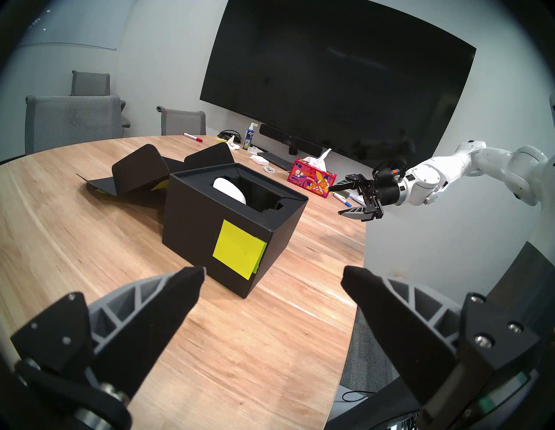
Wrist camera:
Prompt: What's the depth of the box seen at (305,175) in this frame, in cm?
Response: From the viewpoint of this photo, the box seen at (305,175) is 108.8 centimetres away.

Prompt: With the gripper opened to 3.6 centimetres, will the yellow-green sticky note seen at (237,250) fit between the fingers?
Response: No.

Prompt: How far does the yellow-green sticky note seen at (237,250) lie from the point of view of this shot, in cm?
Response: From the lens, the yellow-green sticky note seen at (237,250) is about 34.3 centimetres away.

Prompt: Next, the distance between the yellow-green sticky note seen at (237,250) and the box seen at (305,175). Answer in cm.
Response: From the yellow-green sticky note seen at (237,250) to the box seen at (305,175) it is 81.8 centimetres.

